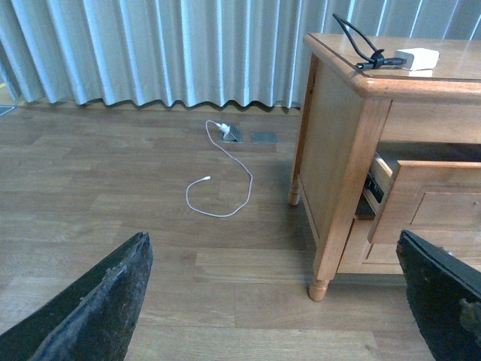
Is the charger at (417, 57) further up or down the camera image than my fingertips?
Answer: Up
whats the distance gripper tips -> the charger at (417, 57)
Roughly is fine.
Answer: About 17 in
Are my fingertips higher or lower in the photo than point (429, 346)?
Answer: Higher
